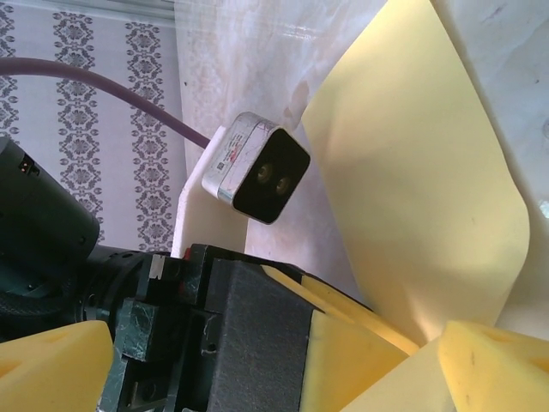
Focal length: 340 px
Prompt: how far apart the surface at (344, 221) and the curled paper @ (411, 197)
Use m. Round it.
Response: 0.05 meters

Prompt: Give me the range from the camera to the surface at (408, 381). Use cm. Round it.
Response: 10 centimeters

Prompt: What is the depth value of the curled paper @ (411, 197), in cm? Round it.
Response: 14 centimeters

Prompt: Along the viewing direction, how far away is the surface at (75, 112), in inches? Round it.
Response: 25 inches

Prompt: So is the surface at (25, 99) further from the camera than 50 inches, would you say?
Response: no

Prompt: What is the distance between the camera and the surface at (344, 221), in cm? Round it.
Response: 19 centimeters

